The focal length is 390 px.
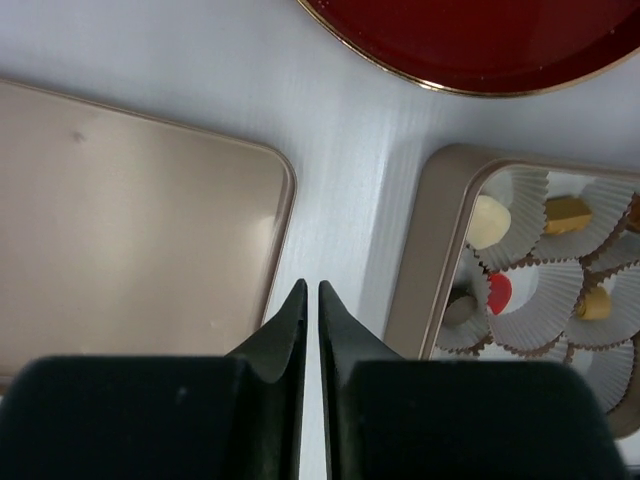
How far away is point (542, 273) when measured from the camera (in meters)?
0.28

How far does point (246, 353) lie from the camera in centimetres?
8.1

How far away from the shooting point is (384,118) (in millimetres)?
227

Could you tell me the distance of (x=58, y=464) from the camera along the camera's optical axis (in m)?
0.03

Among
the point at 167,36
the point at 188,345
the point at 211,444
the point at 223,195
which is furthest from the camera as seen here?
the point at 188,345

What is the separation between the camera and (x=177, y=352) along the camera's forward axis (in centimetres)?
25.9

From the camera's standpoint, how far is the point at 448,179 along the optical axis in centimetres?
21.3

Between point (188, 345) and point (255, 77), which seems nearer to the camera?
point (255, 77)

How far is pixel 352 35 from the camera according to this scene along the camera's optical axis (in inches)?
7.69

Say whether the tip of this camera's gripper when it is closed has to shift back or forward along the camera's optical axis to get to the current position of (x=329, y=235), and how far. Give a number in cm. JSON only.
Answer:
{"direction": "forward", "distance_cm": 9.9}

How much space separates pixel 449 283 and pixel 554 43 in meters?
0.15

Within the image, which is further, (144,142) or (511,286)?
(511,286)

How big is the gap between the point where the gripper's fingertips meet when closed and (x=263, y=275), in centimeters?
10.6

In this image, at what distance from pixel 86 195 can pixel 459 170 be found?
0.668 feet

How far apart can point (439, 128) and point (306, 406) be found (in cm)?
21.7

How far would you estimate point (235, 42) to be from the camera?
201 millimetres

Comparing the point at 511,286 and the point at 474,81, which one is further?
the point at 511,286

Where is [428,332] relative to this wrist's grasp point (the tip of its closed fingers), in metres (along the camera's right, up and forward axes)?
(0.064, -0.033, 0.072)

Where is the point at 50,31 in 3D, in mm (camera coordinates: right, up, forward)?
(-130, 101, 187)

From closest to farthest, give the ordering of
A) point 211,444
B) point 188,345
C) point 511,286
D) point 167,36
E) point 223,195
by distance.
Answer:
point 211,444, point 167,36, point 223,195, point 188,345, point 511,286

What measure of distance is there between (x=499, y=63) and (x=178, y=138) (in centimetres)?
18.5

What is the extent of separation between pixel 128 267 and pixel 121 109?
0.297 ft

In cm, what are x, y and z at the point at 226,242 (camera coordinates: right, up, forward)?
(-5.7, 0.0, 23.8)

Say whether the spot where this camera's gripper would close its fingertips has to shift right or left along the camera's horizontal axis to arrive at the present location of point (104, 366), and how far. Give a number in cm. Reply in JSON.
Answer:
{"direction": "left", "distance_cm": 1.6}

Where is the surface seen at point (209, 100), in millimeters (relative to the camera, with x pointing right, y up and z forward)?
(-60, 76, 209)

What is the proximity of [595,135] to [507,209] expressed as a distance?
82 millimetres

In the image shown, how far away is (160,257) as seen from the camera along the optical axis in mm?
235
